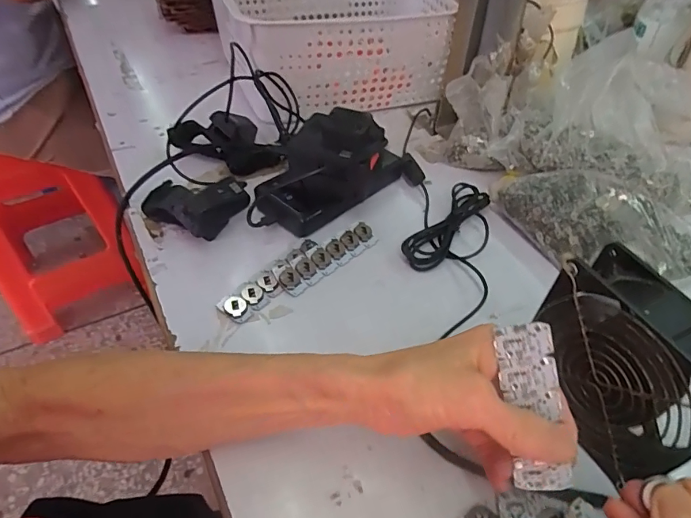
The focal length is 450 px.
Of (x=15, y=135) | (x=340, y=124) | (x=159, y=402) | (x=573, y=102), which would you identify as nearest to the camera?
(x=159, y=402)

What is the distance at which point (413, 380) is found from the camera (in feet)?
0.734

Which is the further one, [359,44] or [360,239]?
[359,44]

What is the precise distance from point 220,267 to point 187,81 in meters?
0.421

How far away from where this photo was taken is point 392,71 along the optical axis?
23.49 inches

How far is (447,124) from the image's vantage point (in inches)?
23.04

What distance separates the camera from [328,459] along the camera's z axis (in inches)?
11.27

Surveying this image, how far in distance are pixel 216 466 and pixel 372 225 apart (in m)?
0.256

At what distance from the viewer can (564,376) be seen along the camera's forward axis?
28.8cm

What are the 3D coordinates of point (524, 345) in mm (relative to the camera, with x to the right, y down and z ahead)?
(97, 46, 233)

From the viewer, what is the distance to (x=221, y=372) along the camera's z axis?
0.872 feet

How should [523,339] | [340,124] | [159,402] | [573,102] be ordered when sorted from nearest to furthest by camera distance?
[523,339] < [159,402] < [340,124] < [573,102]

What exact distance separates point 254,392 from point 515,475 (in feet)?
0.504

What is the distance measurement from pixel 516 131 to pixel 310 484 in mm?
406

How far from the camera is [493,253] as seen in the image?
425 mm

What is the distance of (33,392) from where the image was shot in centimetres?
26.6

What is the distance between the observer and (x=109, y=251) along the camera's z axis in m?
1.227

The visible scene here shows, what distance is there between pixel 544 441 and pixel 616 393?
7.7cm

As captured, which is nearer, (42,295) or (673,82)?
(673,82)

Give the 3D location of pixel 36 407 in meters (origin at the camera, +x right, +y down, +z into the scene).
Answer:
(-0.178, 0.087, 0.266)

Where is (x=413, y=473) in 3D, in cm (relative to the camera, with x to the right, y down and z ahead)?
(4.5, 14.0, 28.0)

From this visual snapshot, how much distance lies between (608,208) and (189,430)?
40.4cm

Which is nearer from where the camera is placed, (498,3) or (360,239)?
(360,239)
